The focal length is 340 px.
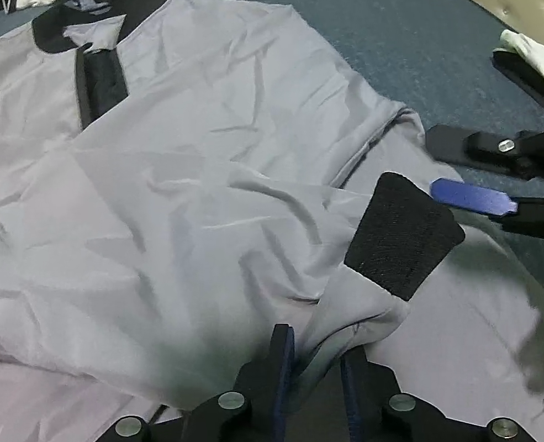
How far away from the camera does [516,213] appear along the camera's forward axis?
15.2cm

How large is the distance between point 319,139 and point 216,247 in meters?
0.111

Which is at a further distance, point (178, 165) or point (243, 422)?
point (178, 165)

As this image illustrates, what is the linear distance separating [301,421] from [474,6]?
3.313 feet

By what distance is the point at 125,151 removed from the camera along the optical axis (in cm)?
20.5

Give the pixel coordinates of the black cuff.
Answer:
(403, 238)

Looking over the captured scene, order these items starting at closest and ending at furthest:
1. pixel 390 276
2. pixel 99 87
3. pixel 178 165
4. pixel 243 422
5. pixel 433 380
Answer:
pixel 243 422 → pixel 390 276 → pixel 433 380 → pixel 178 165 → pixel 99 87

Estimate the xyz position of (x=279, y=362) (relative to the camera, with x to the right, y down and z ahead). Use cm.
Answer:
(0.1, 4.3, 9.7)

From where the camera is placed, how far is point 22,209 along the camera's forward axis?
0.172 m

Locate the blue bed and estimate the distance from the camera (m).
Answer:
(397, 22), 0.499 m

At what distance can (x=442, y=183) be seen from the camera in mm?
180

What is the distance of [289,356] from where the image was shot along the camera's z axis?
10.4 cm

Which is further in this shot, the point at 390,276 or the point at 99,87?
the point at 99,87

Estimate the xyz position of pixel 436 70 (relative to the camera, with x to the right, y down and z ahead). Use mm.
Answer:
(224, -218, 407)

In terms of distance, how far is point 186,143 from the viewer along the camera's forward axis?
0.219 m

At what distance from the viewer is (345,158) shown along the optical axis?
216 millimetres

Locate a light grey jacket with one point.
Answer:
[159, 156]

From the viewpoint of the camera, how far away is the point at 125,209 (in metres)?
0.178

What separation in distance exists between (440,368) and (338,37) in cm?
41.5

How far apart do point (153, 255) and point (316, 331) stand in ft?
0.301
